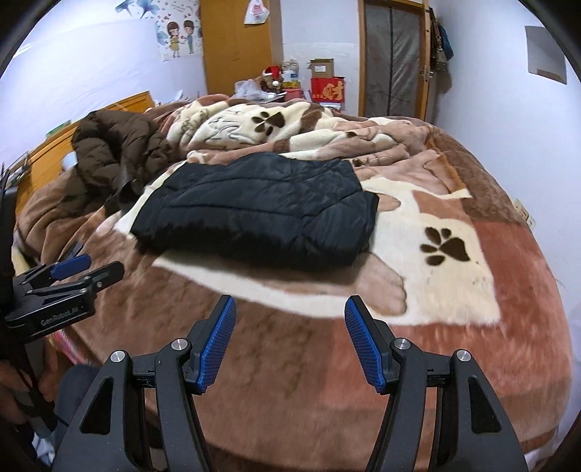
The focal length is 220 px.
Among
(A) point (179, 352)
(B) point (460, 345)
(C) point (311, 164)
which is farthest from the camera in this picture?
(C) point (311, 164)

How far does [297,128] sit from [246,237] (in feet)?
1.791

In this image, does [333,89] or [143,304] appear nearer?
[143,304]

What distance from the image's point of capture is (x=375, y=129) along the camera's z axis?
0.654 metres

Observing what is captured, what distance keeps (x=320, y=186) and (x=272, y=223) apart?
12.2cm

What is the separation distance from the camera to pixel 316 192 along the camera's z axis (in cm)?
39.3

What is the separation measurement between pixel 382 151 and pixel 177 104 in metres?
0.964

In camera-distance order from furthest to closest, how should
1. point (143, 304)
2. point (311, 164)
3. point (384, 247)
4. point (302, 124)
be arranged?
1. point (302, 124)
2. point (311, 164)
3. point (384, 247)
4. point (143, 304)

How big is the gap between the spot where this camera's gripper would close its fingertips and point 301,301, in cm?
22.9

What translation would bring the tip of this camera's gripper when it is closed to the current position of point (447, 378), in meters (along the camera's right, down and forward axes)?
(0.058, 0.014, -0.073)

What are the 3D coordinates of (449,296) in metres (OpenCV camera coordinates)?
(0.280, 0.093, 0.311)

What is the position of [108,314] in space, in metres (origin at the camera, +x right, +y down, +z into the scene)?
(-0.336, 0.132, 0.296)

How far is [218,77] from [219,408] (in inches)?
108.47

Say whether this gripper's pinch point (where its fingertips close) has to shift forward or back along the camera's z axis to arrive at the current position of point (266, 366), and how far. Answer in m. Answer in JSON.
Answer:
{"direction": "forward", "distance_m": 0.139}

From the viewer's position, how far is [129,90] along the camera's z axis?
41.53 inches

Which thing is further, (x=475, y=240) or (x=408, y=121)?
(x=408, y=121)

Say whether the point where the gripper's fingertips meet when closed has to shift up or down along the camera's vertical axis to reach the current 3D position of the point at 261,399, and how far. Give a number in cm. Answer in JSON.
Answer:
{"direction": "down", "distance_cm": 16.0}

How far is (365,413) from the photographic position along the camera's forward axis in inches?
8.03

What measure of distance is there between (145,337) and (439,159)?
3.262ft

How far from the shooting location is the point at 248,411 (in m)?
0.218

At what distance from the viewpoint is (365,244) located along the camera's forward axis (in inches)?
14.59

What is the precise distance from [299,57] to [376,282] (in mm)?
2847

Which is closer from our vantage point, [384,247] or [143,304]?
[143,304]

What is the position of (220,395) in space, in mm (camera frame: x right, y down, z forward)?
(-90, 199, 234)

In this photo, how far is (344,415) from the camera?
0.677 feet

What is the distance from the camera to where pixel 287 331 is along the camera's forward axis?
0.310 meters

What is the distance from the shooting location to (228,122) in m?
0.735
